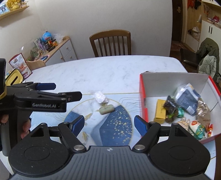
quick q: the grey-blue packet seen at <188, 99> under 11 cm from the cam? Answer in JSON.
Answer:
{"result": false}
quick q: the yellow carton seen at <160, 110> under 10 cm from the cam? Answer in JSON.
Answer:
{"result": false}
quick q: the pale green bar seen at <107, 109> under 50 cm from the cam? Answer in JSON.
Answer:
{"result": true}
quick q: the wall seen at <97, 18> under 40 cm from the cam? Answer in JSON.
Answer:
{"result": false}
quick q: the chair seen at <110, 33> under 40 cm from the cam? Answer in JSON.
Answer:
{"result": false}
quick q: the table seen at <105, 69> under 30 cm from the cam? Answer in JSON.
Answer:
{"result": false}
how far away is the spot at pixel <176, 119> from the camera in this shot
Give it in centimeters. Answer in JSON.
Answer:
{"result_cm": 28}
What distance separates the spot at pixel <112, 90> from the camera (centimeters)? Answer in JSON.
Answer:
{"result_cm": 42}
